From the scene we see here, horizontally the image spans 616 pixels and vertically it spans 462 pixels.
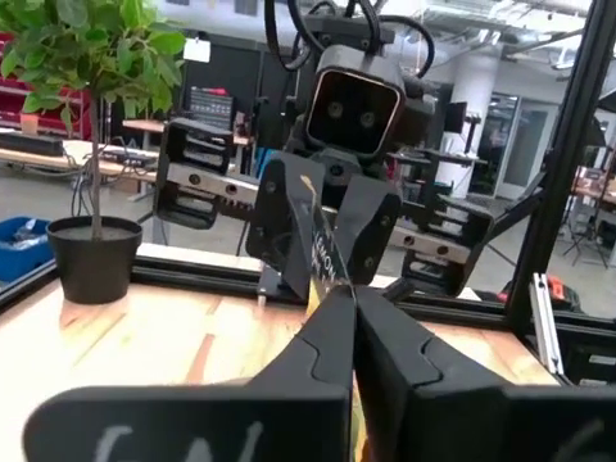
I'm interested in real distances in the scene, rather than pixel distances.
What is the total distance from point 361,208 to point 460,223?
6.7 centimetres

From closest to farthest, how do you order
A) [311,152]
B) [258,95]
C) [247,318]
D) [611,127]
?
[311,152] < [247,318] < [258,95] < [611,127]

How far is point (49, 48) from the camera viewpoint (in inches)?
18.47

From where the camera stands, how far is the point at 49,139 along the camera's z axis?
76.64 inches

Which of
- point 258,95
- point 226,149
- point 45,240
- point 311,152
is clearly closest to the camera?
point 226,149

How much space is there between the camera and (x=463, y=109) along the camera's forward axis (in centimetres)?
368.6

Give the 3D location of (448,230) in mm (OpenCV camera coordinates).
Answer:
(80, 0, 234)

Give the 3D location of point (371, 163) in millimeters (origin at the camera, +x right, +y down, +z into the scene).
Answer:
(37, -39, 242)

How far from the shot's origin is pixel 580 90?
0.57 m

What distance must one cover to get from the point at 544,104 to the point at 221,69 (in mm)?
3690

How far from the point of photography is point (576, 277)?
359.0cm

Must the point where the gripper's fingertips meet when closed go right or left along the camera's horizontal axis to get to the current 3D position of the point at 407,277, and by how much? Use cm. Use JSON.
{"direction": "right", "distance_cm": 4.7}

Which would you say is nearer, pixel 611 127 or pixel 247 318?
pixel 247 318

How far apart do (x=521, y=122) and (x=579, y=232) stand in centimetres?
147.0

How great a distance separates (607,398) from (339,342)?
44 millimetres

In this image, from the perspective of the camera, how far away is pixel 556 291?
163.2cm

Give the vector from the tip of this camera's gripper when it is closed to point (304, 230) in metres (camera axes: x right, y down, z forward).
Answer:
(-0.013, -0.020, 0.067)

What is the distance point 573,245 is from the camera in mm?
4494

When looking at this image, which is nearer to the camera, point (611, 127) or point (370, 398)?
point (370, 398)

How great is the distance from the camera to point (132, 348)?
0.48 metres

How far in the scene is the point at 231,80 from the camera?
3903mm

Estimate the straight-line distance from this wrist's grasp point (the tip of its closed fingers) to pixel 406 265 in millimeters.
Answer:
146

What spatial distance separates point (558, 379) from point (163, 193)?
57.8cm

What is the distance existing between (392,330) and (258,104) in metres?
3.95

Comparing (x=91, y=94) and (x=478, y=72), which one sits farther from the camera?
(x=478, y=72)

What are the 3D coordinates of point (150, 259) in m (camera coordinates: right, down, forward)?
(-0.262, 0.048, 0.696)

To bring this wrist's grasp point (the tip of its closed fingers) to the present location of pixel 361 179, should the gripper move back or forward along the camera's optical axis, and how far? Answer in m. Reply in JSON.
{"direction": "forward", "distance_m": 0.106}
